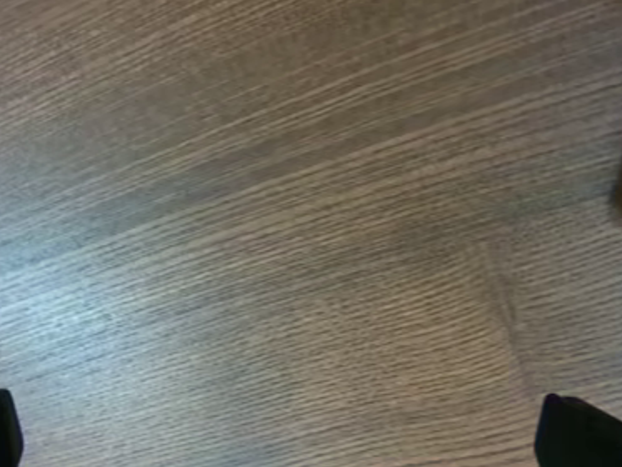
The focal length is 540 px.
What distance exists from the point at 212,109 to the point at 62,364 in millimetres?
120

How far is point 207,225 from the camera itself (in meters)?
0.21

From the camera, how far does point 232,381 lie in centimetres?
20.7

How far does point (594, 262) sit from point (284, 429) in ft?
0.41

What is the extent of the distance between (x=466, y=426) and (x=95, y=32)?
8.03 inches

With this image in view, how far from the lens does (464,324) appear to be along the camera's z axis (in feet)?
0.63

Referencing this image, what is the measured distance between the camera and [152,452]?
0.700 feet

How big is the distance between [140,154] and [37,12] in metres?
0.07

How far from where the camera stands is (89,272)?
0.21 metres

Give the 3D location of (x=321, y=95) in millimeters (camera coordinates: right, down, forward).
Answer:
(3, -50, 197)

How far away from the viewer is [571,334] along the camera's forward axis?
187mm

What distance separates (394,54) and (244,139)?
0.205 ft

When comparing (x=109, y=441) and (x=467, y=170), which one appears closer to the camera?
(x=467, y=170)

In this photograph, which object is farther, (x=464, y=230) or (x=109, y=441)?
(x=109, y=441)

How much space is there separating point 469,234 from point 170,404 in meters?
0.13

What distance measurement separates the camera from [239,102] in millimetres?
201

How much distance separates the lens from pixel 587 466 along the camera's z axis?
3.27 inches

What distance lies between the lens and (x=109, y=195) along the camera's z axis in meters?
0.21

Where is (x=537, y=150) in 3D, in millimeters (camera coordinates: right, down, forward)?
(77, -28, 186)

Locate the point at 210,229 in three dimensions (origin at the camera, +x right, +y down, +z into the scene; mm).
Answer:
(-38, -2, 205)
